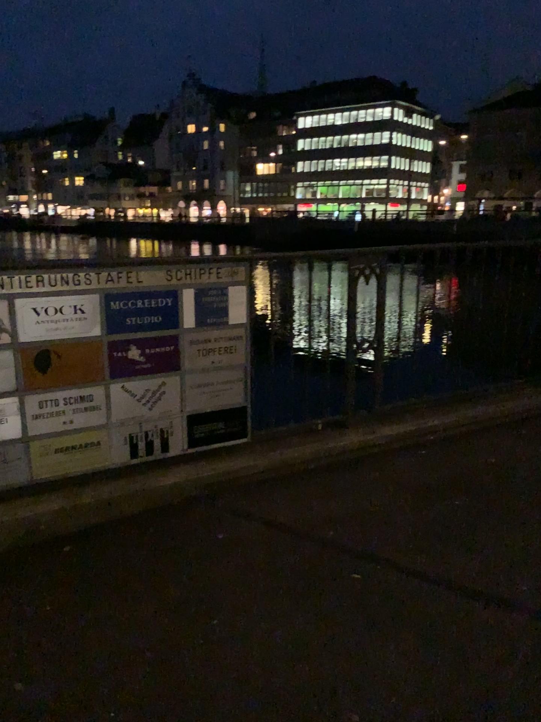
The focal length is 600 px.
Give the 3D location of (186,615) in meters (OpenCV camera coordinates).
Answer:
(-0.28, 0.89, 2.04)

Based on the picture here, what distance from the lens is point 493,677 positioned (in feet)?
5.69

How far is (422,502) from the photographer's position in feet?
9.09

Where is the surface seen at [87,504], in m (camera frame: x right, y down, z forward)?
(-0.80, 0.67, 2.64)

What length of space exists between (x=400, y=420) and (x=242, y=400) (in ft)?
3.59

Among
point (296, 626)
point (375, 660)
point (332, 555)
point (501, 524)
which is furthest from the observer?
point (501, 524)

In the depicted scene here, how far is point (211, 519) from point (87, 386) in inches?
31.5

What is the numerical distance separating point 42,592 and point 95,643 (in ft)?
1.28

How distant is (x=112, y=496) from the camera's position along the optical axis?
271 centimetres

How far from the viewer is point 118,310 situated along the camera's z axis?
8.56 feet

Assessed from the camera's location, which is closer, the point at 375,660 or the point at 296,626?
the point at 375,660

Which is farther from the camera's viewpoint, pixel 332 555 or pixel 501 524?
pixel 501 524

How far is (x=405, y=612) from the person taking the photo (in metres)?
2.01

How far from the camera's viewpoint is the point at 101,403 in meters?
2.66

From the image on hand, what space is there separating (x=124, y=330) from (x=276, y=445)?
3.48 feet

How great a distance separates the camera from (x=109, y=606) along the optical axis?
2098mm

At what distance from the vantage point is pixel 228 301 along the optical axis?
2846mm

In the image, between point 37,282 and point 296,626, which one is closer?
point 296,626

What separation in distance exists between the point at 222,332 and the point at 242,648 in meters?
1.43

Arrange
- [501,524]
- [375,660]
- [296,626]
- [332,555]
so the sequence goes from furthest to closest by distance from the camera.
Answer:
[501,524] → [332,555] → [296,626] → [375,660]

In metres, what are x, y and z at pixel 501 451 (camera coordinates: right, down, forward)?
(1.30, 0.55, 3.33)

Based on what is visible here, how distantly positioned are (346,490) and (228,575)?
857mm

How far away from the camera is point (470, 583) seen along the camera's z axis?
2.15 metres
